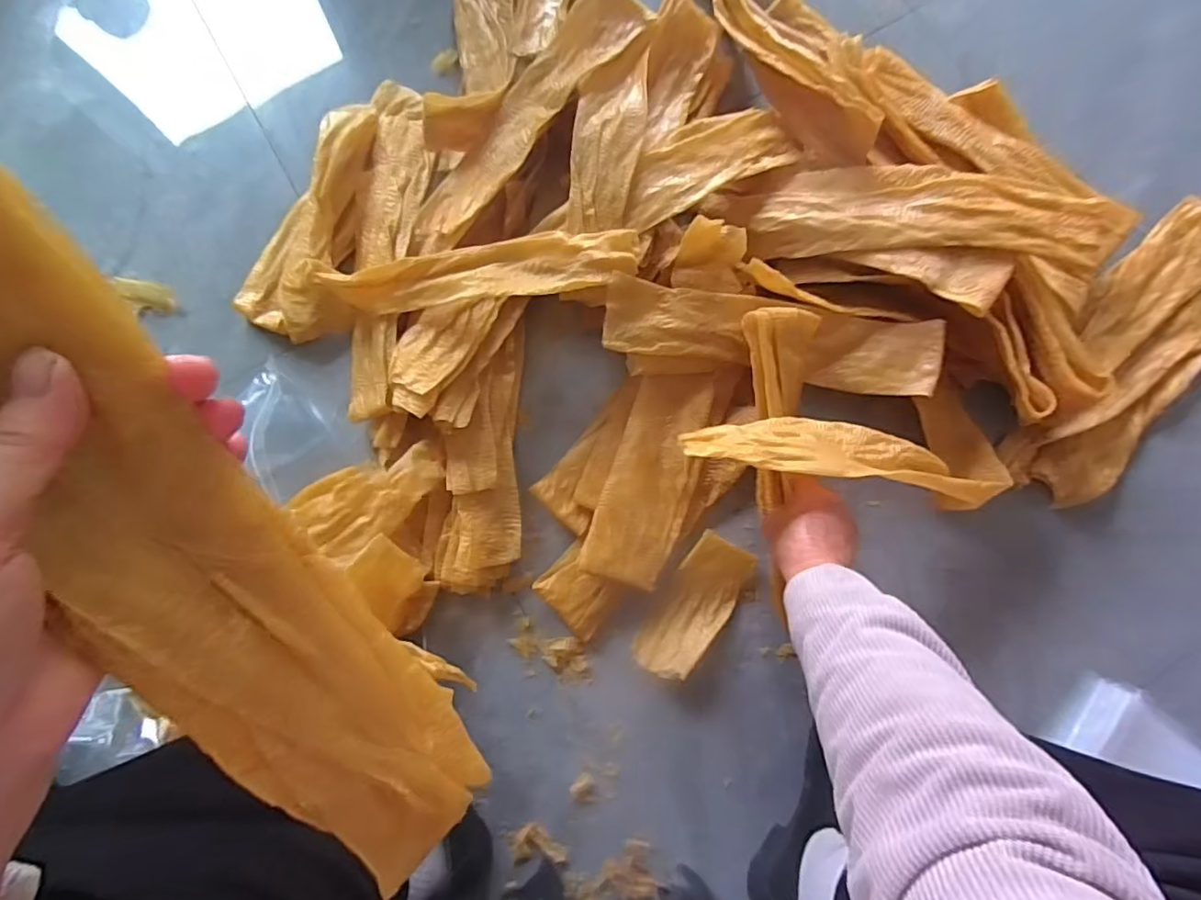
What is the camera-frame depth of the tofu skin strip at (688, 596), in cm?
62.3
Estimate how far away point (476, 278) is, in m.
0.582
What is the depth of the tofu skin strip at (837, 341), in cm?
61.4
